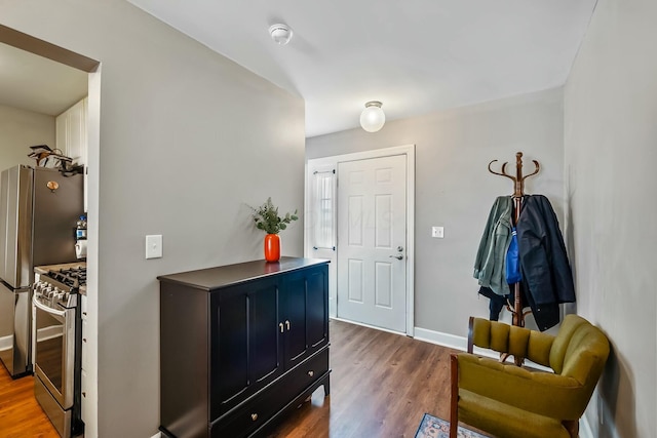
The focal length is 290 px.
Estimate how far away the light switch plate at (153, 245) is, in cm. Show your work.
Endpoints: (154, 234), (154, 258)
Real size ≈ 13.5 cm
Apparent size = 258 − 234 = 24 px
Depth = focal length × real size / apparent size = 290 × 13.5 / 24 = 163.1 cm
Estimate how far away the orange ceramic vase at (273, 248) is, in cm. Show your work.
Endpoints: (272, 233), (272, 262)
Real size ≈ 21.5 cm
Apparent size = 262 − 233 = 29 px
Depth = focal length × real size / apparent size = 290 × 21.5 / 29 = 215.0 cm
